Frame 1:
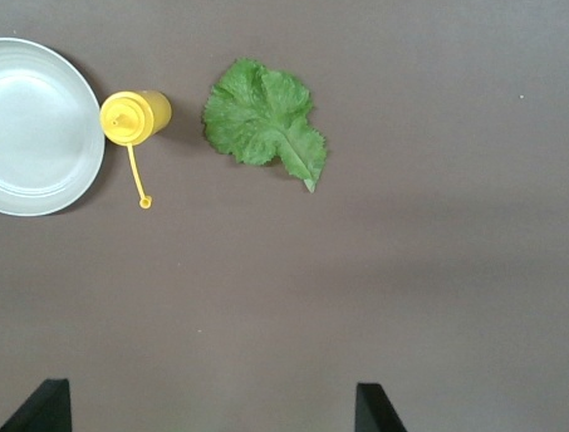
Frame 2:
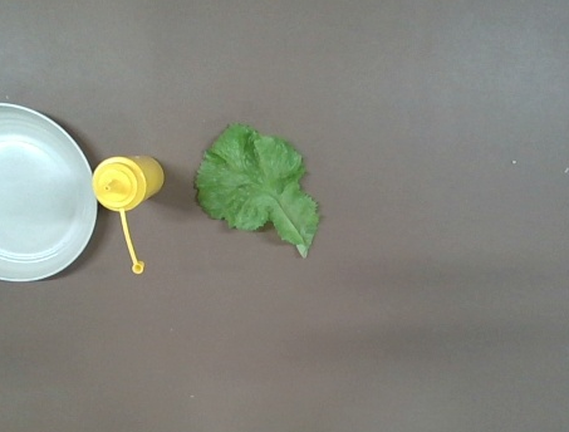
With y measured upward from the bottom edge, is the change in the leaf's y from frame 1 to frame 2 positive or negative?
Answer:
Negative.
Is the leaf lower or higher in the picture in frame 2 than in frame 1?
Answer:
Lower.
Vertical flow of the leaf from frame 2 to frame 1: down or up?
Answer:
Up.
